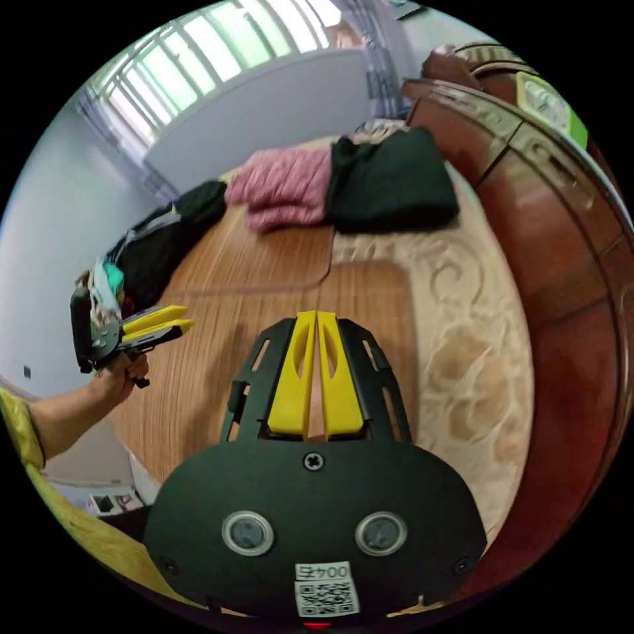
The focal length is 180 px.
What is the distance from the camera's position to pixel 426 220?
16.8cm

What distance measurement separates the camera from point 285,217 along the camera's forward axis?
210 millimetres
